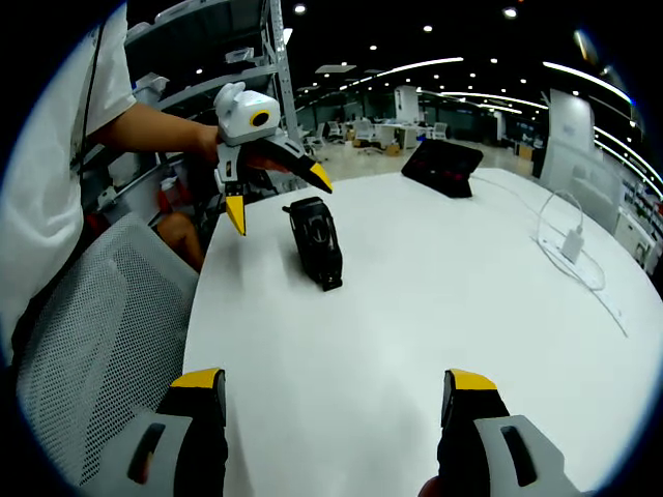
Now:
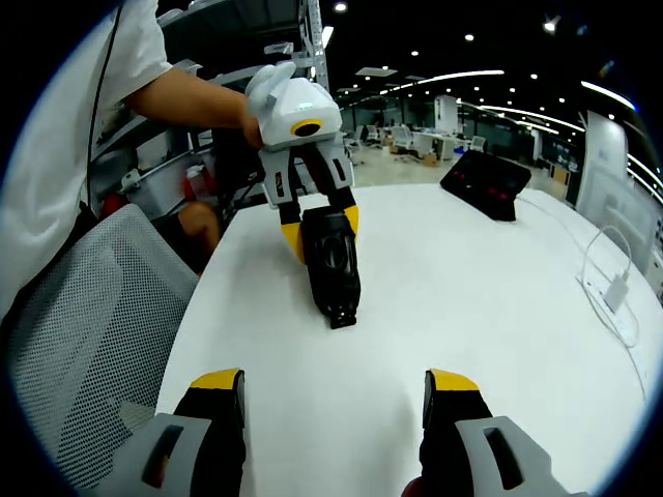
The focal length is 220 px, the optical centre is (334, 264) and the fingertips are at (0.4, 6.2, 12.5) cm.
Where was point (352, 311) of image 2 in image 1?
[338, 276]
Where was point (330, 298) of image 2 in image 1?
[320, 268]
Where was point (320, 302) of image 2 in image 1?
[312, 273]
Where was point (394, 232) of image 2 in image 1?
[363, 217]
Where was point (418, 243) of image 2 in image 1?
[385, 224]
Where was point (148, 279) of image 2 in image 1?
[152, 280]
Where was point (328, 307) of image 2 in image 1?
[319, 274]
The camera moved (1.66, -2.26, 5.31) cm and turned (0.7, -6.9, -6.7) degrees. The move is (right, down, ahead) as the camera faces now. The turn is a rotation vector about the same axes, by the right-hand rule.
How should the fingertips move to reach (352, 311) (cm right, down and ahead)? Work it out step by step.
Same point in image 1: (338, 276)
Lens distortion: small
Corrected for the turn = (338, 276) rotated by (-0.7, 6.9, 6.7) degrees = (363, 281)
Disparity in y = 281 − 311 = -30 px
Pixels from centre = 281 − 264 = 17 px
Depth = (focal length × move down − pixels from centre × move ahead) ÷ disparity = (220 × (-2.26) − 17 × 5.31) ÷ (-30) = (-497.2 − 90.27) ÷ (-30) = -587.47 ÷ (-30) = 19.6 cm
Right of the camera = (x − centre x) × depth ÷ focal length = (352 − 334) × 19.6 ÷ 220 = 1.6 cm
Down from the camera = (y − centre y) × depth ÷ focal length = (311 − 264) × 19.6 ÷ 220 = 4.2 cm
Offset = (right, down, depth) − fingertips = (1.6, 4.2, 19.6) − (0.4, 6.2, 12.5) = (1.2, -2.0, 7.1) cm
Between the fingers? no
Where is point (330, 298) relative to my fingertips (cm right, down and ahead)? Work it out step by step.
Same point in image 1: (320, 268)
Lens distortion: small
Corrected for the turn = (320, 268) rotated by (-0.7, 6.9, 6.7) degrees = (346, 271)
Disparity in y = 271 − 298 = -27 px
Pixels from centre = 271 − 264 = 7 px
Depth = (focal length × move down − pixels from centre × move ahead) ÷ disparity = (220 × (-2.26) − 7 × 5.31) ÷ (-27) = (-497.2 − 37.17) ÷ (-27) = -534.37 ÷ (-27) = 19.8 cm
Right of the camera = (x − centre x) × depth ÷ focal length = (330 − 334) × 19.8 ÷ 220 = -0.4 cm
Down from the camera = (y − centre y) × depth ÷ focal length = (298 − 264) × 19.8 ÷ 220 = 3.1 cm
Offset = (right, down, depth) − fingertips = (-0.4, 3.1, 19.8) − (0.4, 6.2, 12.5) = (-0.8, -3.1, 7.3) cm
Between the fingers? no
